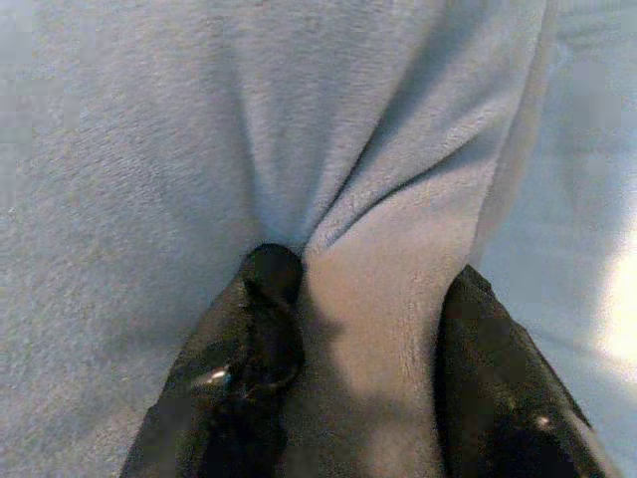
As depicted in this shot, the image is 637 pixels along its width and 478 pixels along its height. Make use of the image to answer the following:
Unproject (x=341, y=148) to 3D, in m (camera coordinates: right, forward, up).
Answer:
(0.005, 0.085, 0.018)

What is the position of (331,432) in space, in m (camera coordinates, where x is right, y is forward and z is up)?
(0.002, 0.069, -0.034)

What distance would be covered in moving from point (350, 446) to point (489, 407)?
23 millimetres

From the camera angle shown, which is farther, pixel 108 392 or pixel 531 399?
pixel 108 392

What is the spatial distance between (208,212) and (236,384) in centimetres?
3.8

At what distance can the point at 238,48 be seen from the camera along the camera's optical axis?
0.228 feet

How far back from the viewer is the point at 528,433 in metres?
0.056

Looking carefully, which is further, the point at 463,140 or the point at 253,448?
the point at 463,140

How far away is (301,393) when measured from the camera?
0.238ft

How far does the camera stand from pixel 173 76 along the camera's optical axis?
0.071 metres

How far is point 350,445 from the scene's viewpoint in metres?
0.067

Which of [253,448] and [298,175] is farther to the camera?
[298,175]

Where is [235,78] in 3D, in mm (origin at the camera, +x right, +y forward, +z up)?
(-15, 73, 28)

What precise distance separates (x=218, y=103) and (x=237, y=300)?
3.6 centimetres

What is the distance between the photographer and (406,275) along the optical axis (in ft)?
0.261

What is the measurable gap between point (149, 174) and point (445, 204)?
6.0cm

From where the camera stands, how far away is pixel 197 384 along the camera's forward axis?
62mm

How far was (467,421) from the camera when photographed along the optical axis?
0.208 feet

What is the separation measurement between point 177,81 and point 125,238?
3.1 centimetres

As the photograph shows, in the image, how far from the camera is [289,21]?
6.7 centimetres

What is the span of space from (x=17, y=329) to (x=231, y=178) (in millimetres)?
47
